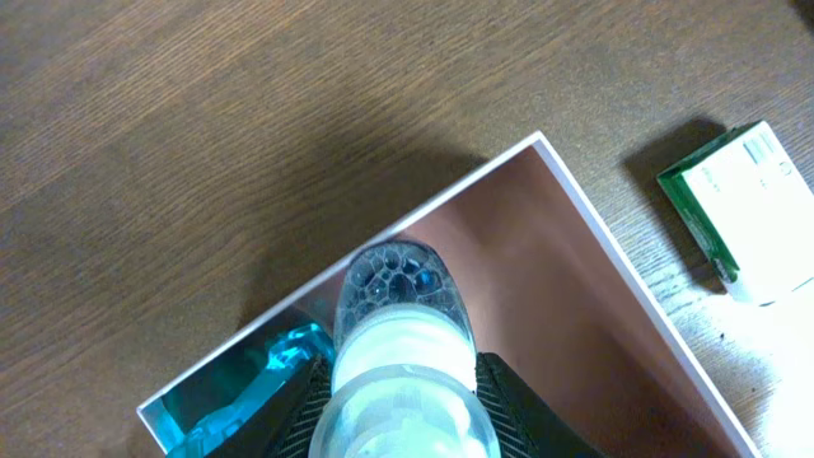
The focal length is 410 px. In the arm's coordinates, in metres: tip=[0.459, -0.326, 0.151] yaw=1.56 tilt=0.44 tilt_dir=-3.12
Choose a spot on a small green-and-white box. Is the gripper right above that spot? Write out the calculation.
Small green-and-white box: pixel (739, 192)
Where the gripper would land: (404, 375)
Offset right in the image ≈ 0.174 m
Offset up in the image ≈ 0.052 m
Image right, in the arm's axes = (cos(yaw), sin(yaw)) = (cos(1.56), sin(1.56)) = (0.011, 1.000)
Image up, in the arm's axes = (-sin(yaw), cos(yaw)) = (-1.000, 0.011)
Move = offset right * image right + offset up * image up = 0.174 * (0.011, 1.000) + 0.052 * (-1.000, 0.011) = (-0.050, 0.175) m
Goal = tip + move = (0.459, -0.326) + (-0.050, 0.175) = (0.409, -0.151) m
Distance to move = sqrt((-0.050)^2 + 0.175^2) = 0.182 m
Lined up (within 0.02 m)? 0.182 >= 0.02, so no
